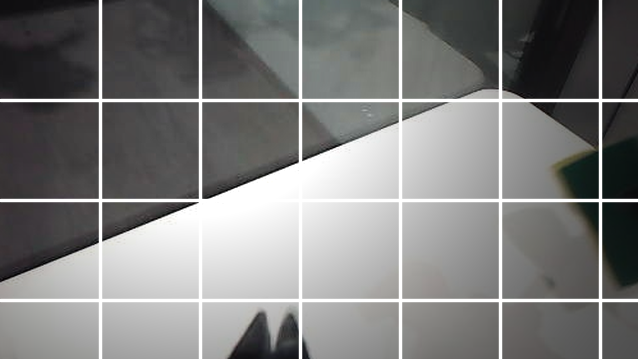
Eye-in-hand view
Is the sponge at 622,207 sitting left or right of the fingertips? right
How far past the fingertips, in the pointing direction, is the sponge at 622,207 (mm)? around 296 mm
